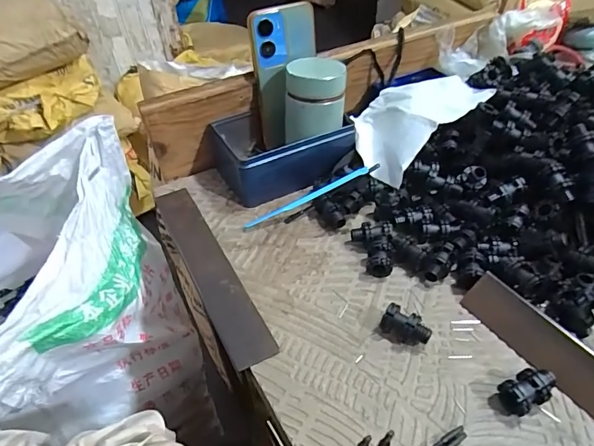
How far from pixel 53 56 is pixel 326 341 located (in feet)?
4.609

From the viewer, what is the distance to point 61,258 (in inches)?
18.37

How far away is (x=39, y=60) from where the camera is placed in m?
1.293

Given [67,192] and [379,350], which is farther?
[67,192]

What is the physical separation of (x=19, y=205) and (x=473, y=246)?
56.4 cm

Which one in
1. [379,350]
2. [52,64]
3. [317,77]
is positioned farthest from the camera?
[52,64]

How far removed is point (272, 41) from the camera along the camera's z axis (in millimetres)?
471

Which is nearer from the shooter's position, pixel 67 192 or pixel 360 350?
pixel 360 350

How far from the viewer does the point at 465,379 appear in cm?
31.6

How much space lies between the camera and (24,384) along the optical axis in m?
0.391

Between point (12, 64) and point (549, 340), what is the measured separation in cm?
150.9

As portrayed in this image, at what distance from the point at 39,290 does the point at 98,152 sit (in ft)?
0.556

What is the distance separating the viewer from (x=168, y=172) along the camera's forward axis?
51.2 cm

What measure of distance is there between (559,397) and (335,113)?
1.057ft

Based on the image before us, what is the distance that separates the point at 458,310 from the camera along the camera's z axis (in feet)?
1.189

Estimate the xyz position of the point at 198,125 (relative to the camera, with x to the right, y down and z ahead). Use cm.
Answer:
(-11.3, -11.1, 48.8)

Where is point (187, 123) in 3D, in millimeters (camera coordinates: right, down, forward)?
(-123, -112, 479)

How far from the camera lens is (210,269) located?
402mm

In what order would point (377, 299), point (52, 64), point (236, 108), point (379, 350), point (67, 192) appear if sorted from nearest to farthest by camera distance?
point (379, 350)
point (377, 299)
point (236, 108)
point (67, 192)
point (52, 64)

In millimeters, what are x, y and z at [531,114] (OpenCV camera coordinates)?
(241, -112, 437)

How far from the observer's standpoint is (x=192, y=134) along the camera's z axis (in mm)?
495

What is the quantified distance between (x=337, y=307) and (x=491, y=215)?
17.1 cm

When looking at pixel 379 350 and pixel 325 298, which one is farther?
pixel 325 298
